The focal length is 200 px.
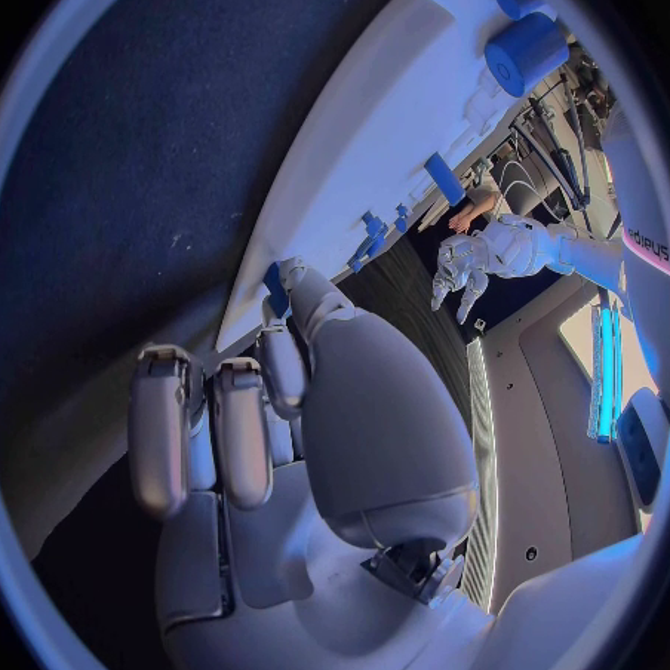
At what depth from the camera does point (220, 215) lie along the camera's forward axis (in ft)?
0.228

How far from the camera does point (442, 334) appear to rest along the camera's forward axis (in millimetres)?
2039

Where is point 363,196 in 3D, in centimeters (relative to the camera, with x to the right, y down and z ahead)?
(1.9, -7.1, 11.6)

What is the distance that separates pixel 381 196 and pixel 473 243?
33.7cm

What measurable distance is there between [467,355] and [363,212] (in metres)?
3.069

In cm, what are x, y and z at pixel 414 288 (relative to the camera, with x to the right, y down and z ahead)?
(81.9, -38.8, 195.4)

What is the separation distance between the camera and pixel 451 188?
0.423 ft

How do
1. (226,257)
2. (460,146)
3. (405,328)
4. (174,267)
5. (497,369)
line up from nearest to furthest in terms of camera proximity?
(174,267) < (226,257) < (460,146) < (405,328) < (497,369)

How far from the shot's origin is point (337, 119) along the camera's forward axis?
0.188ft

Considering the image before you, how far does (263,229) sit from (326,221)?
4.0 cm

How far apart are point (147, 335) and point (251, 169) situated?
8.4 cm

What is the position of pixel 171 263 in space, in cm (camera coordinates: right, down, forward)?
(-6.7, -2.5, 6.3)

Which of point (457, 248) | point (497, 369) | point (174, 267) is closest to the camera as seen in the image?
point (174, 267)

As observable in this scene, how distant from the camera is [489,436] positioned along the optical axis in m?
1.496

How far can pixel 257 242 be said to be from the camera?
0.094 meters

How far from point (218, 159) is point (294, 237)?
52mm

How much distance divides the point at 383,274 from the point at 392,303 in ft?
0.719

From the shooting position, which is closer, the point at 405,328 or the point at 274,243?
the point at 274,243

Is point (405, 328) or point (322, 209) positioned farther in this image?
point (405, 328)

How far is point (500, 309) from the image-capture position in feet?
7.932

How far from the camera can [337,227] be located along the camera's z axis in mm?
133

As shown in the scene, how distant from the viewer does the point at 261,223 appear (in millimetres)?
88

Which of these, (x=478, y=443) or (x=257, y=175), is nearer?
(x=257, y=175)
